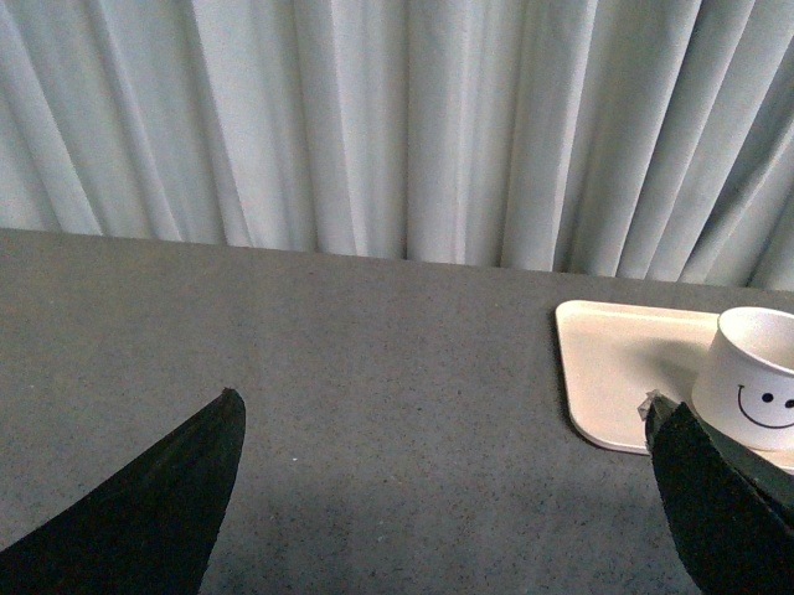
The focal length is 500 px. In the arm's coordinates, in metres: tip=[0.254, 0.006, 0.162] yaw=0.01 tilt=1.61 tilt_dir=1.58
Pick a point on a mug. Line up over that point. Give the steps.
Mug: pixel (742, 393)
Spot straight below the gripper: below the image
Error right in the image ≈ 0.256 m
Error up in the image ≈ 0.215 m
Image right, in the arm's axes = (cos(yaw), sin(yaw)) = (cos(0.01), sin(0.01)) = (1.000, 0.010)
Image up, in the arm's axes = (-sin(yaw), cos(yaw)) = (-0.010, 1.000)
Move = error right · image right + error up · image up = 0.256 · (1.000, 0.010) + 0.215 · (-0.010, 1.000) = (0.254, 0.218) m
New position = tip + move = (0.254, 0.006) + (0.254, 0.218) = (0.508, 0.224) m
Length of the move = √(0.254² + 0.218²) = 0.335 m
Lined up already (within 0.02 m)? 0.335 ≥ 0.02, so no
